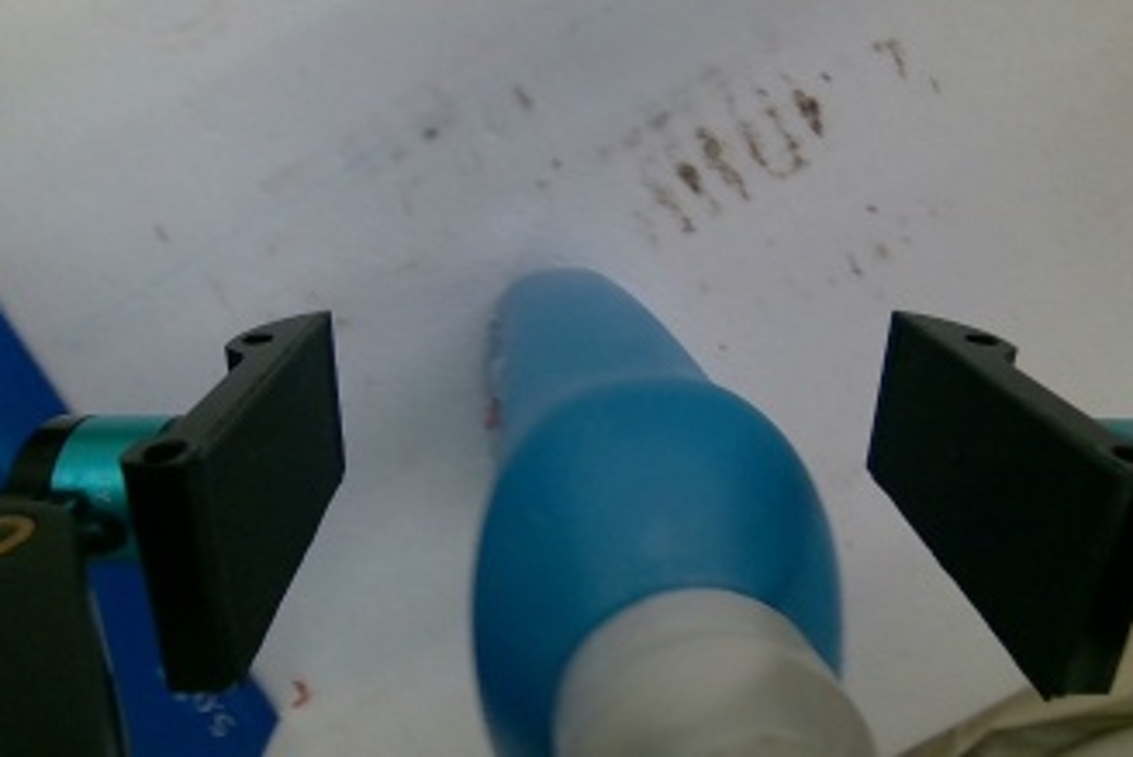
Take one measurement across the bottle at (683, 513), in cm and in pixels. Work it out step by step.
Actual span ≈ 4.4 cm
Edge pixels: (488, 513), (820, 513)
Apparent span = 820 - 488 = 332 px
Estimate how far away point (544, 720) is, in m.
0.091
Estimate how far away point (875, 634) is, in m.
0.286
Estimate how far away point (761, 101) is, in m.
0.248
